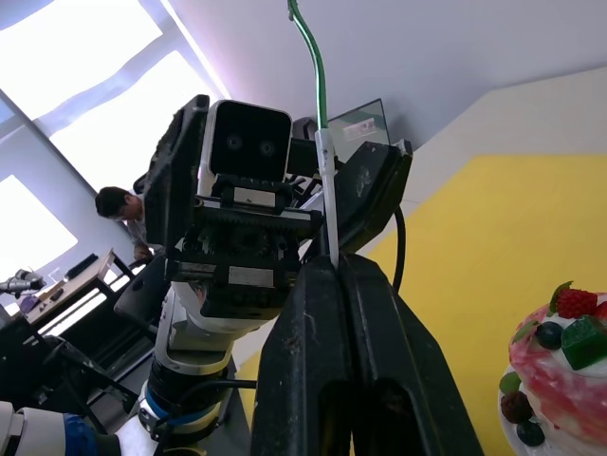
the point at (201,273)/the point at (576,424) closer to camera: the point at (201,273)
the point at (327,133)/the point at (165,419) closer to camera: the point at (327,133)
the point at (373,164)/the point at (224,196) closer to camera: the point at (373,164)
